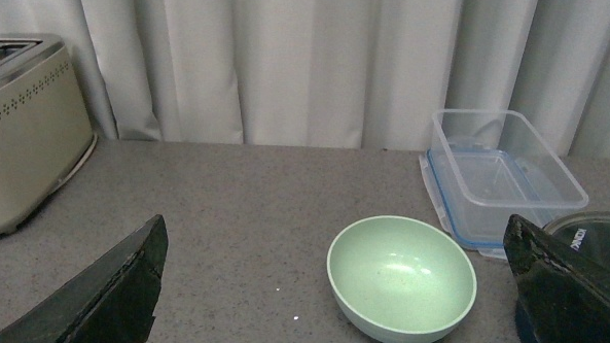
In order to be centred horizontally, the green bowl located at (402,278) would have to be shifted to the left.
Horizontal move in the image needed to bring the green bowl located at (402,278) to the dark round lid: right.
